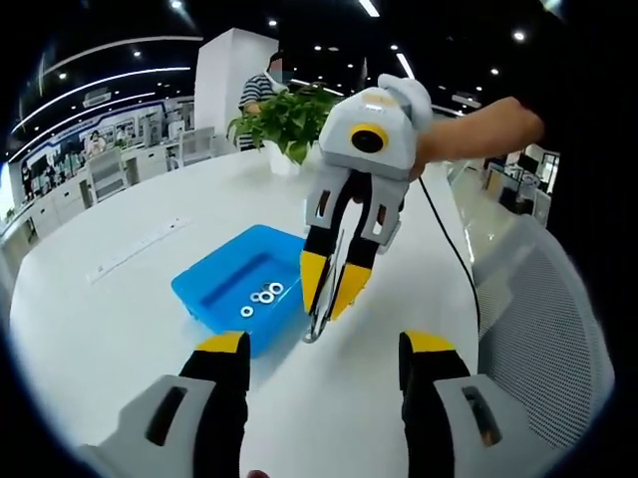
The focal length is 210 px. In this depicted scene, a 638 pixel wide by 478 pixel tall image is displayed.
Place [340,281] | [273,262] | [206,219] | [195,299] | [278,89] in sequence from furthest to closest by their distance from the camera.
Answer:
[278,89]
[206,219]
[273,262]
[195,299]
[340,281]

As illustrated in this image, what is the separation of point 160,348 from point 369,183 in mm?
288

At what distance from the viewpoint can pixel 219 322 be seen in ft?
0.700

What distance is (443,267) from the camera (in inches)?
13.55

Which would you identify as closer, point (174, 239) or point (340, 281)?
point (340, 281)

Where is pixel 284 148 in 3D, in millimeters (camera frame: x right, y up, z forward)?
(-119, 281, 601)

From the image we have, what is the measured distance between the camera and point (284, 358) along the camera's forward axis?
0.191 meters

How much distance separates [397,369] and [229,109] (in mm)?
3374

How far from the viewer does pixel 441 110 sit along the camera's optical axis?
434.4 centimetres

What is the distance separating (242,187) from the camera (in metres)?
0.598

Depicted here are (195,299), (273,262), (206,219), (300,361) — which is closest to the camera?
(300,361)

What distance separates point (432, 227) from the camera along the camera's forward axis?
0.483 m

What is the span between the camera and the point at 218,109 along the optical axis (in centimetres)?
241.1

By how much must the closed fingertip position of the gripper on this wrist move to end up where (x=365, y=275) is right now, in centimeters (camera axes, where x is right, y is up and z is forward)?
(2.8, 3.2, 3.8)

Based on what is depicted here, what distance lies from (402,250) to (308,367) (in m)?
0.281

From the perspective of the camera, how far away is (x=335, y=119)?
12.8 centimetres

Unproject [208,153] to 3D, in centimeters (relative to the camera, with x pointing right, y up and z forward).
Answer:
(-140.2, 105.7, 215.9)

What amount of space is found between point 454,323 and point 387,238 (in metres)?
0.193

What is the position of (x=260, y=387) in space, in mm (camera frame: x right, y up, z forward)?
(-60, -142, 159)

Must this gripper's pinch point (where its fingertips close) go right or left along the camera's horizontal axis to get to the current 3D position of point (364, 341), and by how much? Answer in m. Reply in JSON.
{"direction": "right", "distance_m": 0.044}

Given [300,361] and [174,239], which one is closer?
[300,361]

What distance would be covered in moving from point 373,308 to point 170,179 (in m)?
0.866

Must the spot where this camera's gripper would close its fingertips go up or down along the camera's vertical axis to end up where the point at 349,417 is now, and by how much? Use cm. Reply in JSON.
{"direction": "down", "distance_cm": 10.4}

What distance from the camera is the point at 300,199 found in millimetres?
544

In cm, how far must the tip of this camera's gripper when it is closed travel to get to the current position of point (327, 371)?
10.0

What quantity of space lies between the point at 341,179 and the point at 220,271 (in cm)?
19.9
